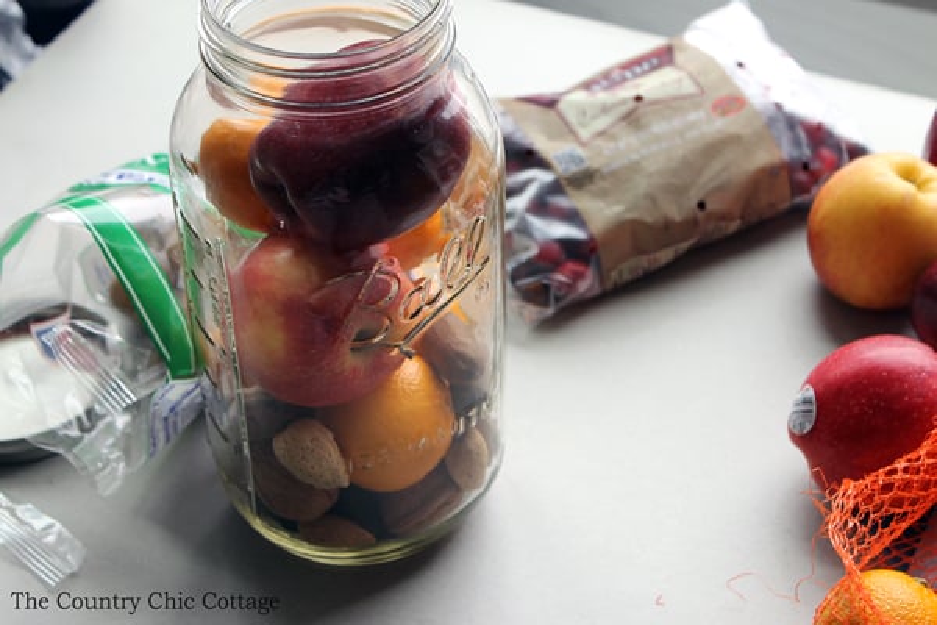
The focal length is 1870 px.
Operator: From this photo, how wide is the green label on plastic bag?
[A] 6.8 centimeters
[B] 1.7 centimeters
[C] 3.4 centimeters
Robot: B
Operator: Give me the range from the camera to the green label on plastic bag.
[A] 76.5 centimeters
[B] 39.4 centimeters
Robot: A
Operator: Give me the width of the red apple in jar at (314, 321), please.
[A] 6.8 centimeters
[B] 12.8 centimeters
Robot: A
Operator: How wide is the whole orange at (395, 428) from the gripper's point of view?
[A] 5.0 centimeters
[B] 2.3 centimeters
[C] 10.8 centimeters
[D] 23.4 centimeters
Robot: A
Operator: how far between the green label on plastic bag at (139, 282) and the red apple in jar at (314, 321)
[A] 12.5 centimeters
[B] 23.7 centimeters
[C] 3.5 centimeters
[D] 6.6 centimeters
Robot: A
